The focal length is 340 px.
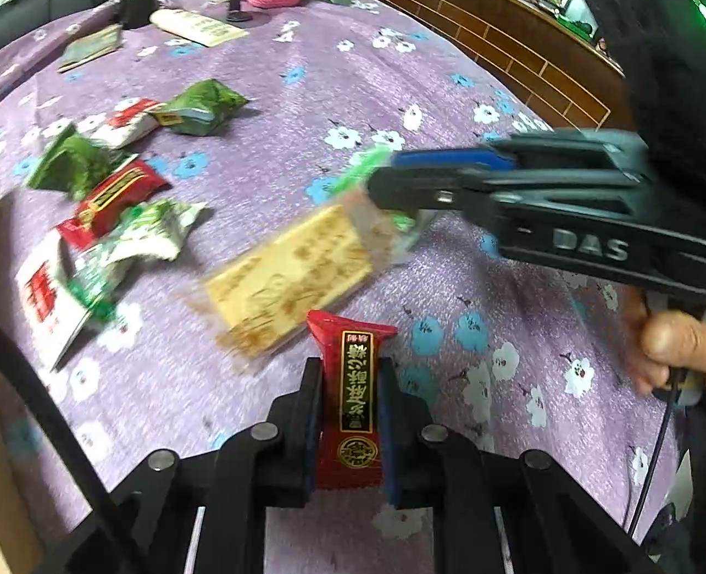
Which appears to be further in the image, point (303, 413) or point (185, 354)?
point (185, 354)

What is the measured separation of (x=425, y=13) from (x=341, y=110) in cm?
97.4

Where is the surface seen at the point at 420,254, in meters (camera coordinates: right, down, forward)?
(0.035, -0.017, 0.173)

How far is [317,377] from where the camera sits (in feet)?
0.349

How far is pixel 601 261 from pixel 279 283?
0.111m

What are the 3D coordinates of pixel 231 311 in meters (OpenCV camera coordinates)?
(-0.046, 0.009, 0.122)

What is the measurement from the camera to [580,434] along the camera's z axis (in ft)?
0.438

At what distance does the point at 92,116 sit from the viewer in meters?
0.181

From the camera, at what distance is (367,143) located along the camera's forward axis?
21.0 cm

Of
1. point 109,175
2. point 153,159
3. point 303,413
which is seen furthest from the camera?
point 153,159

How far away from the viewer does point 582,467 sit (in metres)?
0.125

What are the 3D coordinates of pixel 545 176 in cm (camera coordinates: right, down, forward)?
(5.8, -3.3, 8.7)

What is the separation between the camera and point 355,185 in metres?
0.147

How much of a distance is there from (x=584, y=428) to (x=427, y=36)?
1.344 feet

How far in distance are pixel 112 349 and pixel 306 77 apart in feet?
0.785

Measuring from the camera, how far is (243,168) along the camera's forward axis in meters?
0.180

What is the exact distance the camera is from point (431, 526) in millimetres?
110

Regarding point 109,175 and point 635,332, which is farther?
point 109,175

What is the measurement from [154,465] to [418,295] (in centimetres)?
13.2

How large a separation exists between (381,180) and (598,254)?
0.090 meters

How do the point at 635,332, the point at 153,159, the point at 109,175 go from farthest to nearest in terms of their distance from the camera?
the point at 153,159 → the point at 109,175 → the point at 635,332

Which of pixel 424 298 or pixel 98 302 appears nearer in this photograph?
pixel 98 302

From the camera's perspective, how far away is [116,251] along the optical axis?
118 millimetres
